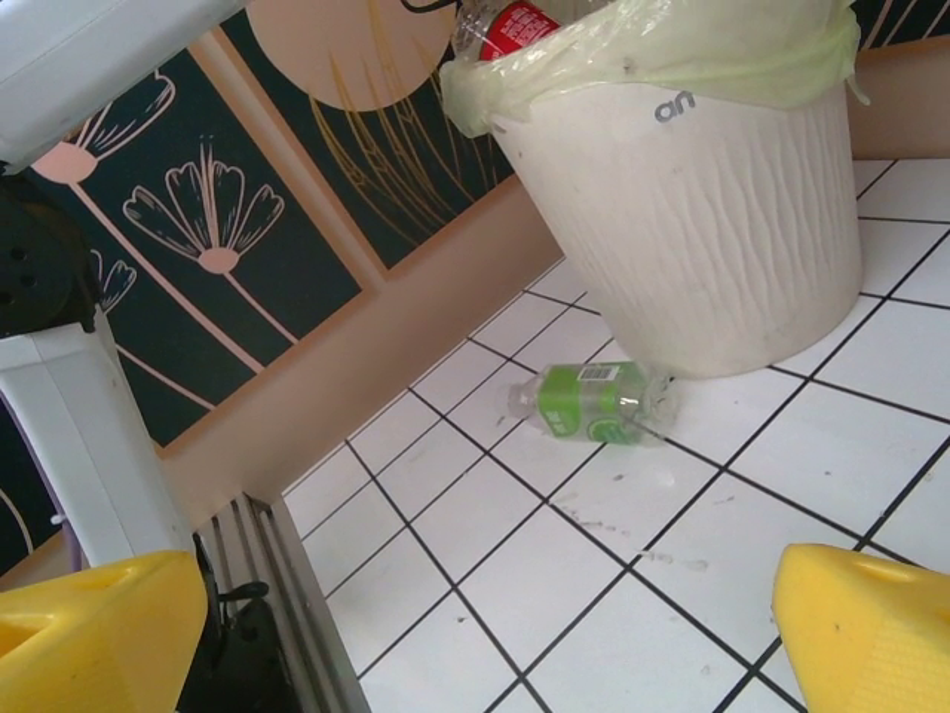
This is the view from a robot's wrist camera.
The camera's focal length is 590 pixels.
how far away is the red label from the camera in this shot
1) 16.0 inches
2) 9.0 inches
1

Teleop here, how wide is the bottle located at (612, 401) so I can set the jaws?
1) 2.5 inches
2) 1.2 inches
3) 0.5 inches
1

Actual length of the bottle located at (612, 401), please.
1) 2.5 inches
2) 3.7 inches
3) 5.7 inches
3

